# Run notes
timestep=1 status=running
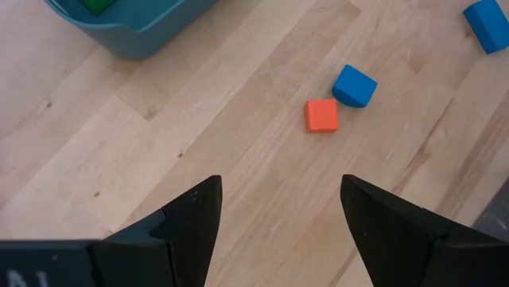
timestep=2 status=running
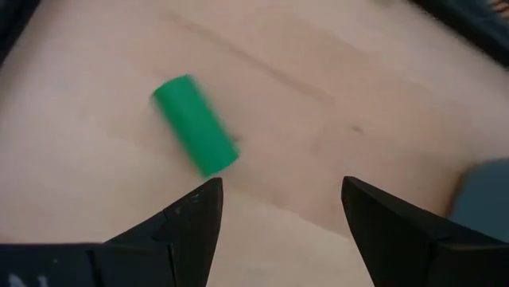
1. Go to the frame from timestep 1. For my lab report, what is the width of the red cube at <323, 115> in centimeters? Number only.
3.1
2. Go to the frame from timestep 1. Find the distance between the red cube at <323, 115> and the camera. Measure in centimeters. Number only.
24.8
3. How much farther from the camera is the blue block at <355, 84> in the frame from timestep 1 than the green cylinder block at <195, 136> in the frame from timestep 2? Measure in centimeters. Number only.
10.1
